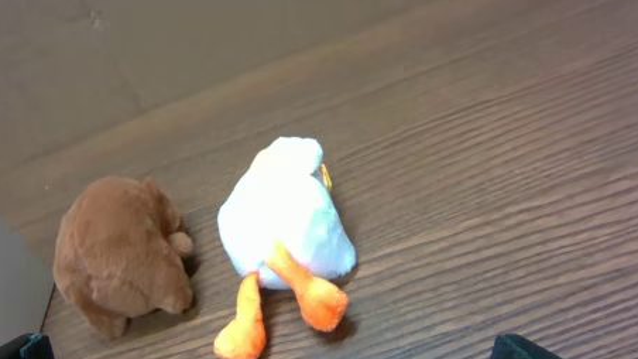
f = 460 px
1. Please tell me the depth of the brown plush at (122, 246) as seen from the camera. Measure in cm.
around 28.8 centimetres
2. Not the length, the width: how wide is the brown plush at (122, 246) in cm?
around 9.7 centimetres
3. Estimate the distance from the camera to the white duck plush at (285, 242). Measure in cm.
around 27.0 centimetres
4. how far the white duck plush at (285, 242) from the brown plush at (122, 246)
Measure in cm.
around 10.4 centimetres
